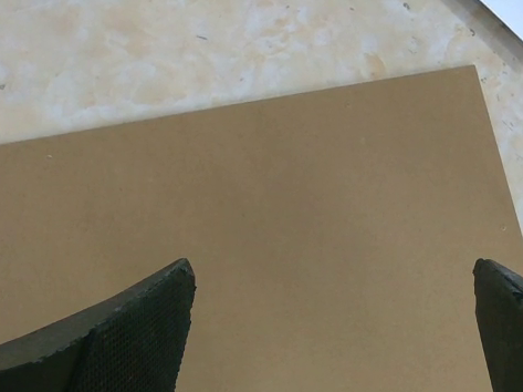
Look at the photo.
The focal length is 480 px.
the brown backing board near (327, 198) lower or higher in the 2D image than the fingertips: higher
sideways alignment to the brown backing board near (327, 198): 5 mm to the left
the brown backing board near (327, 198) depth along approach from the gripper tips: 140 mm
